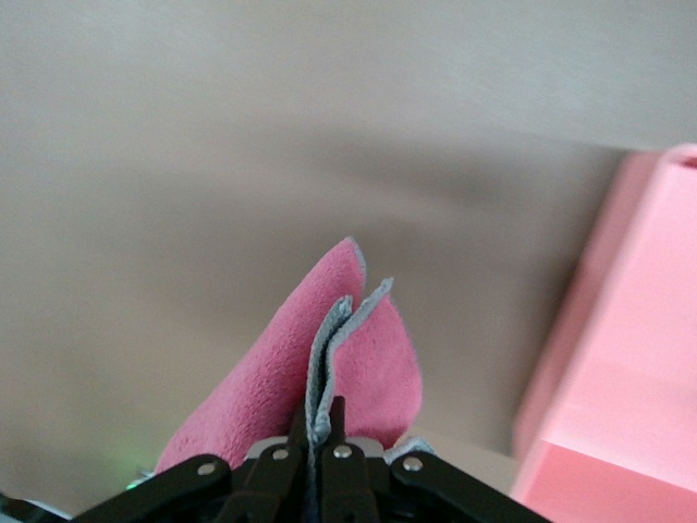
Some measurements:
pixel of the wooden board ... Not found
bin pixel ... 622,371
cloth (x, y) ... 326,371
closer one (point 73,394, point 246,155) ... Point 246,155
